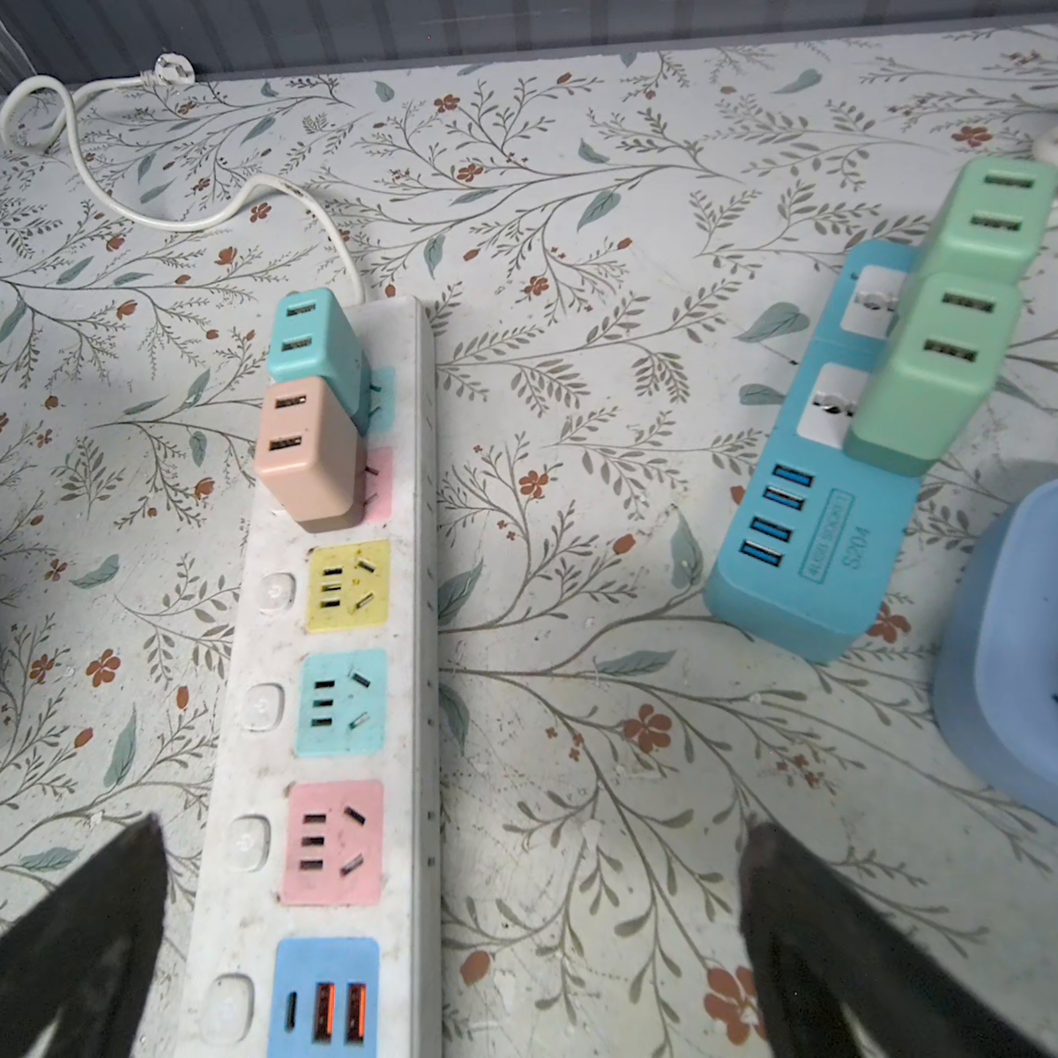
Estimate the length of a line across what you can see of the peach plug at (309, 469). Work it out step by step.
True span ≈ 5.6 cm
Edges: (309, 377), (309, 532)
Span in the image = 532 - 377 = 155 px
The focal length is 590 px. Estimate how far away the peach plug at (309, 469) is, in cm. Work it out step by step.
Depth = focal length · true span / span in the image = 590 · 5.6 / 155 = 21.3 cm
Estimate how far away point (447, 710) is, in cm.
23.4
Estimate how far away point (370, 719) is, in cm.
20.9
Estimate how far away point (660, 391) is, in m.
0.27
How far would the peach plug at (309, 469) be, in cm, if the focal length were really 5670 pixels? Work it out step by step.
Depth = focal length · true span / span in the image = 5670 · 5.6 / 155 = 204.9 cm
